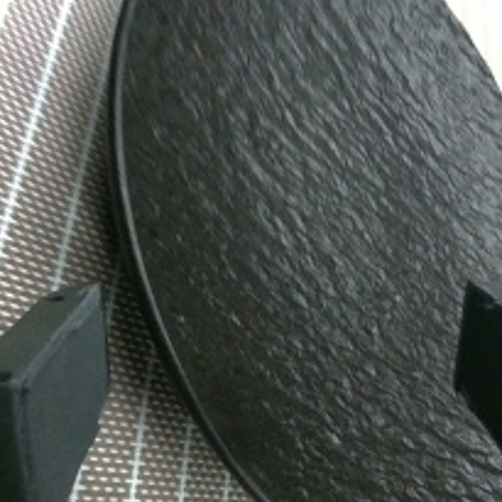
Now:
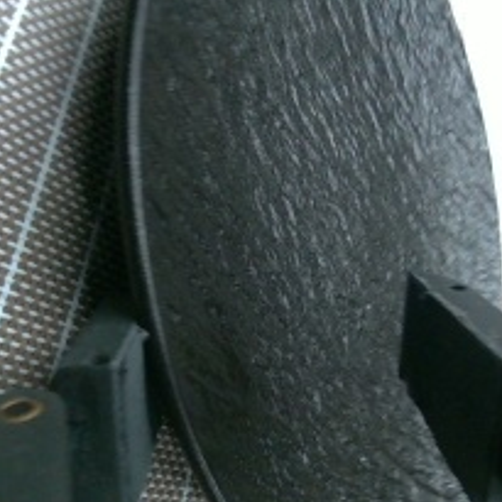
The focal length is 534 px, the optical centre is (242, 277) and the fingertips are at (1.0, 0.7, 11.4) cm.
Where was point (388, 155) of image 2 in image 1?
[402, 154]
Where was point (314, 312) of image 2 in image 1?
[335, 307]
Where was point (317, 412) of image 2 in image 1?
[347, 397]
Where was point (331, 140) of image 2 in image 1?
[336, 151]
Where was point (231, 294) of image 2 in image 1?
[241, 297]
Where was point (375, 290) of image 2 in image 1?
[404, 281]
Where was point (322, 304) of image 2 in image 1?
[343, 300]
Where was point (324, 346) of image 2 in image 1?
[350, 337]
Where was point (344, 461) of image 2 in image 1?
[382, 442]
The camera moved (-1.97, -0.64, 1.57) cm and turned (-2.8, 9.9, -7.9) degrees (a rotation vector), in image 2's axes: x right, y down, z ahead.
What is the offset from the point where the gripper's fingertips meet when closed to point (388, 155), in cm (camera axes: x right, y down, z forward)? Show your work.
In image 1: (402, 154)
Lens distortion: small
Corrected for the turn = (402, 154) rotated by (2.8, -9.9, 7.9) degrees = (323, 148)
Disparity in x = 323 − 388 = -65 px
Pixels from centre = 323 − 242 = 81 px
Depth = (focal length × move right − pixels from centre × move ahead) ÷ disparity = (534 × (-1.97) − 81 × 1.57) ÷ (-65) = (-1051.98 − 127.17) ÷ (-65) = -1179.15 ÷ (-65) = 18.1 cm
Right of the camera = (x − centre x) × depth ÷ focal length = (388 − 242) × 18.1 ÷ 534 = 4.9 cm
Down from the camera = (y − centre y) × depth ÷ focal length = (155 − 277) × 18.1 ÷ 534 = -4.1 cm
Offset = (right, down, depth) − fingertips = (4.9, -4.1, 18.1) − (1.0, 0.7, 11.4) = (3.9, -4.8, 6.7) cm
If I closed now, would that point be between the fingertips? no
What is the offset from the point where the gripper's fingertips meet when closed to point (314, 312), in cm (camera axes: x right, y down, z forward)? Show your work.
In image 1: (335, 307)
Lens distortion: small
Corrected for the turn = (335, 307) rotated by (2.8, -9.9, 7.9) degrees = (239, 287)
Disparity in x = 239 − 314 = -75 px
Pixels from centre = 239 − 242 = -3 px
Depth = (focal length × move right − pixels from centre × move ahead) ÷ disparity = (534 × (-1.97) − (-3) × 1.57) ÷ (-75) = (-1051.98 − (-4.71)) ÷ (-75) = -1047.27 ÷ (-75) = 14.0 cm
Right of the camera = (x − centre x) × depth ÷ focal length = (314 − 242) × 14.0 ÷ 534 = 1.9 cm
Down from the camera = (y − centre y) × depth ÷ focal length = (312 − 277) × 14.0 ÷ 534 = 0.9 cm
Offset = (right, down, depth) − fingertips = (1.9, 0.9, 14.0) − (1.0, 0.7, 11.4) = (0.9, 0.2, 2.6) cm
If I closed now, would that point be between the fingertips? no
